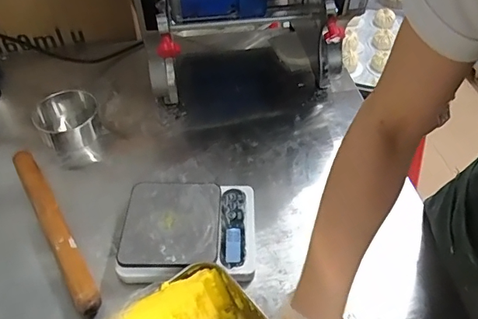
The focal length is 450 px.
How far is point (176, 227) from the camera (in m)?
0.59
